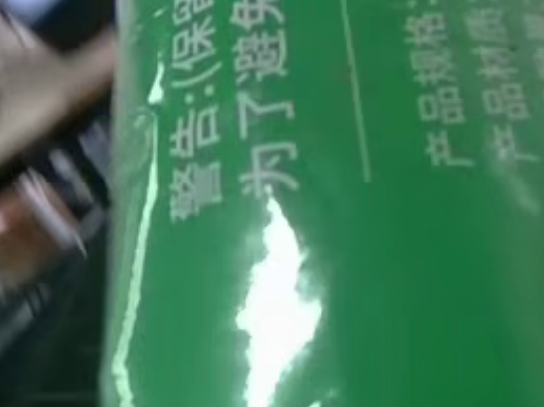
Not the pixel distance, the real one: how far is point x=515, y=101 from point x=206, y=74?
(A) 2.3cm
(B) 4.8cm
A
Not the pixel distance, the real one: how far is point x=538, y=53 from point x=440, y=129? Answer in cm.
1.0cm
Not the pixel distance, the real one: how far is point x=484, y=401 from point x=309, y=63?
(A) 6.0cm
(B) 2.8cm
B
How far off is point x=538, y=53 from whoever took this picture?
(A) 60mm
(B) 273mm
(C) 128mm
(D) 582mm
A
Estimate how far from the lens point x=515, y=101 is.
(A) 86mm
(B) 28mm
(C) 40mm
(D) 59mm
D
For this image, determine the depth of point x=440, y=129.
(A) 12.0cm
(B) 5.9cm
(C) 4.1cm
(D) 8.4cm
B
